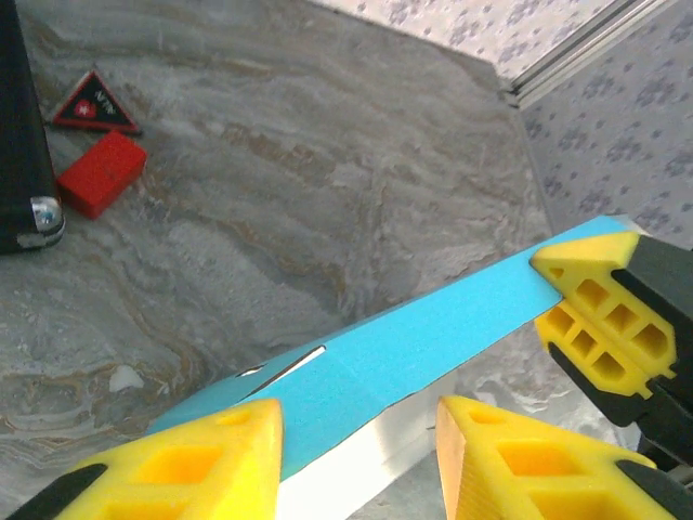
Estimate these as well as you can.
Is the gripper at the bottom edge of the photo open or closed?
It is open.
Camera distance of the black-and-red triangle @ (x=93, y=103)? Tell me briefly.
The estimated depth of the black-and-red triangle @ (x=93, y=103) from the camera is 13.4 inches.
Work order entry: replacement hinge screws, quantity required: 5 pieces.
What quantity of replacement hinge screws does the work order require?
The work order requires 5 pieces.
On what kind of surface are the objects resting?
The objects are resting on a grey, marble-patterned surface.
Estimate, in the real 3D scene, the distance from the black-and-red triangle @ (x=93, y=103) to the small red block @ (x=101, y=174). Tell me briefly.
Straight-line distance, the black-and-red triangle @ (x=93, y=103) to the small red block @ (x=101, y=174): 3.1 inches.
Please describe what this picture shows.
The picture shows yellow gripper fingers in the foreground, a blue strip-like object held by another yellow and black gripper at the right, and a red block, a black-and-red triangle and part of a black object at the left.
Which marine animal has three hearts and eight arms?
The octopus.
